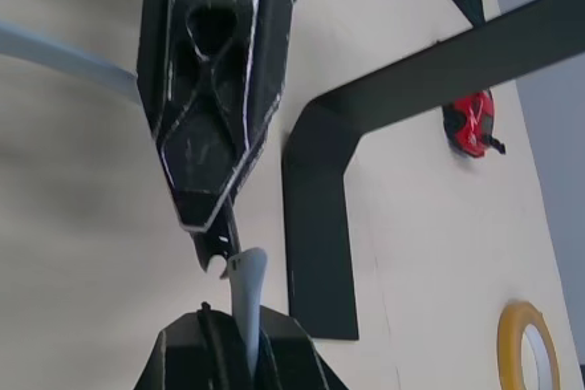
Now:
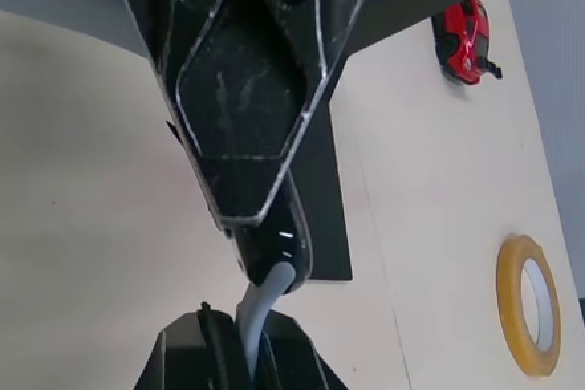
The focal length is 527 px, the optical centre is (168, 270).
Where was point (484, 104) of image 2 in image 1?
[490, 175]
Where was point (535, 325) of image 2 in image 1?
[534, 389]
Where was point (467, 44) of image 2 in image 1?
[473, 121]
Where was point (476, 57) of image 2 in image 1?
[481, 134]
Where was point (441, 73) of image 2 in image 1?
[448, 147]
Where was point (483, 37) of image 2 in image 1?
[488, 116]
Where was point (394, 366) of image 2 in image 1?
out of view
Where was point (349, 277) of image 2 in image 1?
[356, 338]
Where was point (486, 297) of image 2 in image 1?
[486, 360]
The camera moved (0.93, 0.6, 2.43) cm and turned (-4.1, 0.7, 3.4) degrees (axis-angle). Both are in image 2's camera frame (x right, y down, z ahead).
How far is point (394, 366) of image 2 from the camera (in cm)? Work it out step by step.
Same point in image 1: out of view, so can't triangulate
Depth ≈ 28.2 cm
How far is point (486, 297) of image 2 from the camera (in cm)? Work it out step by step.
Same point in image 1: (486, 360)
Lens distortion: small
Without the rotation = (486, 360) rotated by (4.1, -0.7, -3.4) degrees = (478, 303)
Disparity in x = 478 − 486 = -8 px, too small to triangulate
Depth ≈ 38.5 cm
